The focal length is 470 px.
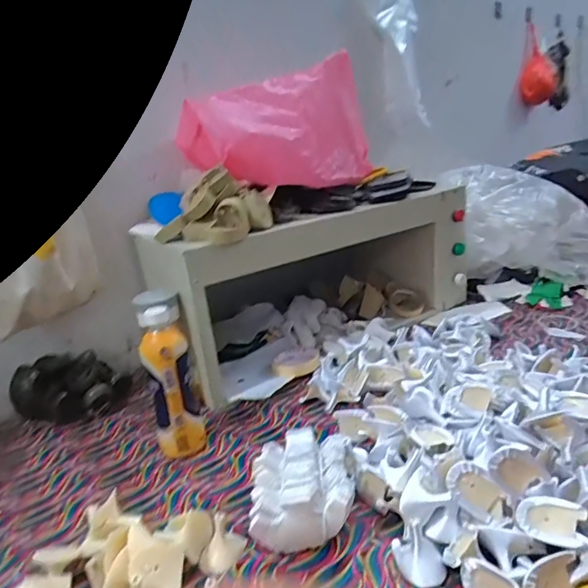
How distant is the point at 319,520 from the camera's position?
47.6cm

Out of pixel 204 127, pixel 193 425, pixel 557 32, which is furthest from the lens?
pixel 557 32

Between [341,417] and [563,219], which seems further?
[563,219]

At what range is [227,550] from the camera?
49.2cm

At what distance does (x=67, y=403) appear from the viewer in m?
0.793

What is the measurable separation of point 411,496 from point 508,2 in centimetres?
175.6

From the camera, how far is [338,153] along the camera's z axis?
935 millimetres

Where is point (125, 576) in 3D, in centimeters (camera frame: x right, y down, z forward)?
(-16.0, 26.9, 44.6)

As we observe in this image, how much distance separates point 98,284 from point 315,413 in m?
0.453

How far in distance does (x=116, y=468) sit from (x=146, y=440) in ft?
0.220

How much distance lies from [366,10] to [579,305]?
0.931m

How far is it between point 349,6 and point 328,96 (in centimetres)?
53.3

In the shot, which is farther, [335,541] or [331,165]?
[331,165]

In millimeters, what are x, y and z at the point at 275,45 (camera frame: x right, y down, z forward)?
(-46, -625, 1175)

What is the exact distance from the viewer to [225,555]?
487 millimetres

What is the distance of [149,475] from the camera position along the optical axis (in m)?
0.645

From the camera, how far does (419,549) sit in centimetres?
46.6

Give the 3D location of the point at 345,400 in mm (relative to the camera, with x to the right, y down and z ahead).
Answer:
(83, 172, 753)

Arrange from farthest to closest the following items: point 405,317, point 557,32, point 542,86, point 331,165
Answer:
point 557,32 → point 542,86 → point 405,317 → point 331,165

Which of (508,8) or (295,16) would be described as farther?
(508,8)

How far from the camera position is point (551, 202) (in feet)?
3.645

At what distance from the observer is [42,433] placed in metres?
0.782

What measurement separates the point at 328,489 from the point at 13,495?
448mm
